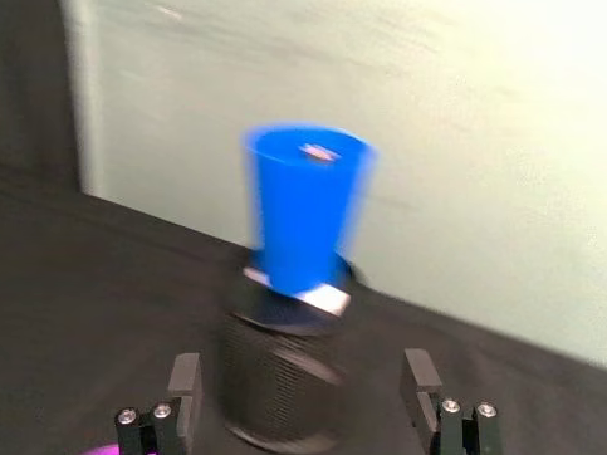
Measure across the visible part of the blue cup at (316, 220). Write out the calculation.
Actual size ≈ 8.8 cm
Edge pixels: (307, 125), (323, 281)
Apparent size = √((323 - 307)² + (281 - 125)²) = 157 px
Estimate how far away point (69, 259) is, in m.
0.468
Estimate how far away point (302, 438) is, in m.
0.291
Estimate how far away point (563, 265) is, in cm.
65.3
